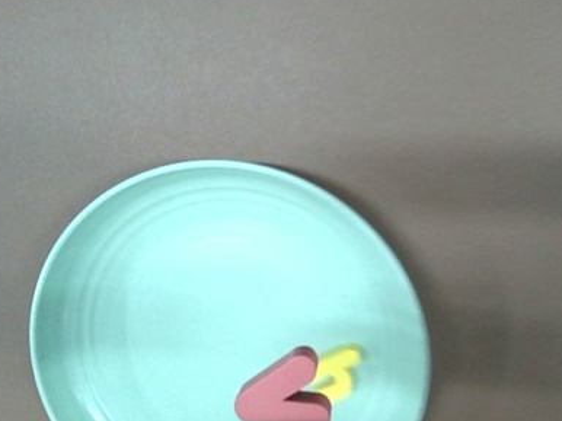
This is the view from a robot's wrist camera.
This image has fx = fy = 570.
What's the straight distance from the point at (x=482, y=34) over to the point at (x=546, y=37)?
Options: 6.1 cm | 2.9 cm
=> 2.9 cm
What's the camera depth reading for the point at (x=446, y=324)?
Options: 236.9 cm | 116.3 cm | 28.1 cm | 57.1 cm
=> 28.1 cm
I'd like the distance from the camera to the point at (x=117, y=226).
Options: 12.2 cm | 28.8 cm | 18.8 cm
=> 28.8 cm
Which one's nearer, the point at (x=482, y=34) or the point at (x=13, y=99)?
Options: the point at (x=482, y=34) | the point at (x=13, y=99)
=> the point at (x=482, y=34)
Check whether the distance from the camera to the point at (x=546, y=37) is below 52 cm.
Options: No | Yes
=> Yes
